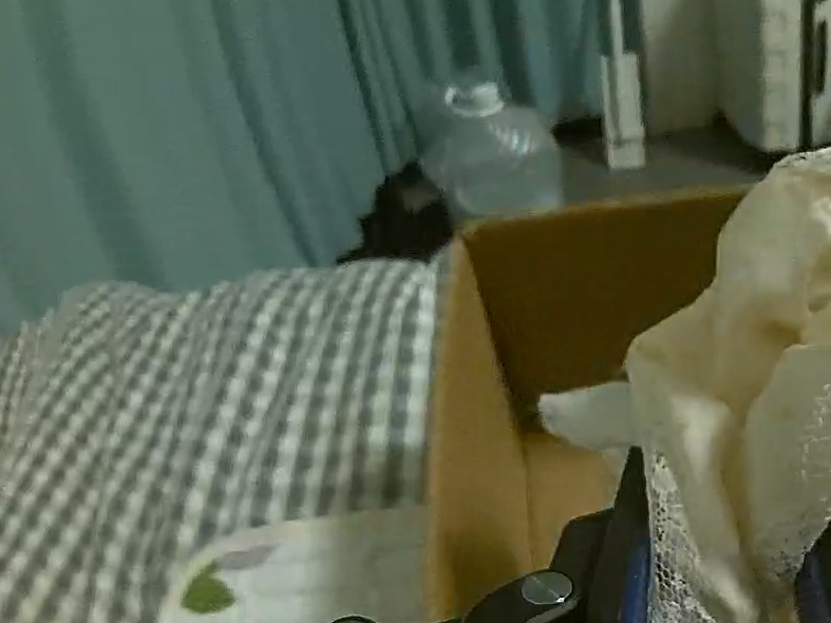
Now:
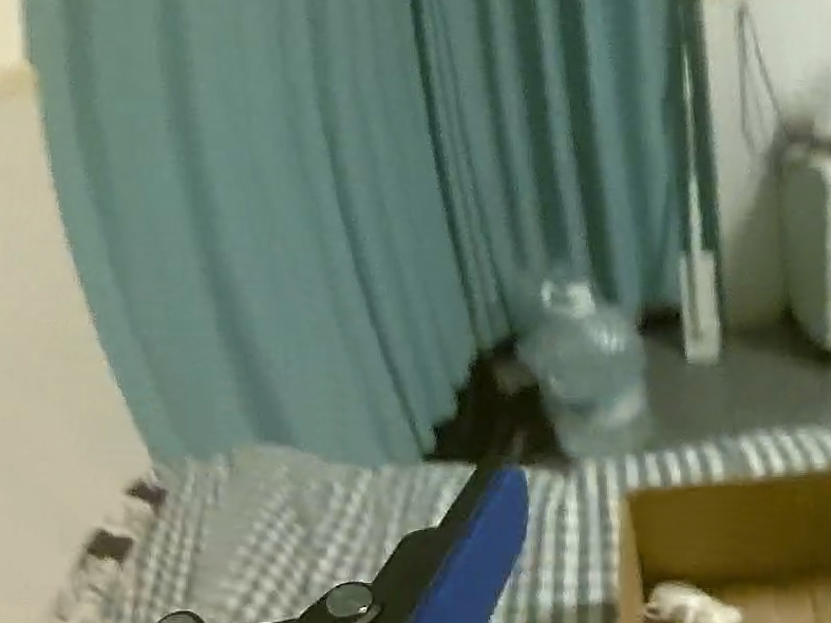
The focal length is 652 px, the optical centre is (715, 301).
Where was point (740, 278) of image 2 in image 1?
[666, 79]
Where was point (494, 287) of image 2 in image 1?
[400, 107]
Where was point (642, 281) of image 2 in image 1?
[559, 87]
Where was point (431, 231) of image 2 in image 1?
[327, 49]
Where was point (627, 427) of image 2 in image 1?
hidden
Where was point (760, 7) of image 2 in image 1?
out of view
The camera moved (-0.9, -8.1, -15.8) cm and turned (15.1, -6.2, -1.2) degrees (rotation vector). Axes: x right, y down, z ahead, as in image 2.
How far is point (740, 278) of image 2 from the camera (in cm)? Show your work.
Match in image 1: (666, 79)
Lens distortion: too large to triangulate
Estimated depth: about 228.7 cm
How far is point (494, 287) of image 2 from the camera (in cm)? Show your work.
Match in image 1: (400, 107)
Lens distortion: too large to triangulate
Estimated depth: about 218.0 cm
